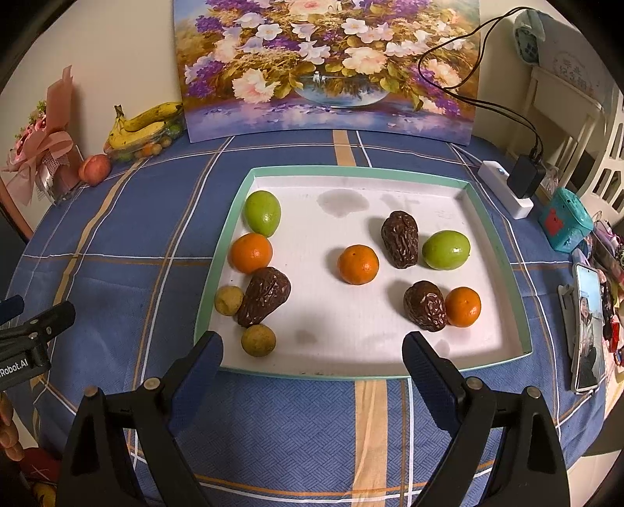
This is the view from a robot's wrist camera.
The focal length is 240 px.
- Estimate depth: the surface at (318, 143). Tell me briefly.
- It's about 35.9 centimeters away.
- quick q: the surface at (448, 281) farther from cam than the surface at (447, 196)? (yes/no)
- no
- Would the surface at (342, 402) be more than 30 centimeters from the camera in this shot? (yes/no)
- no
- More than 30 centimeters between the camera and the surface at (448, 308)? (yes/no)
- no
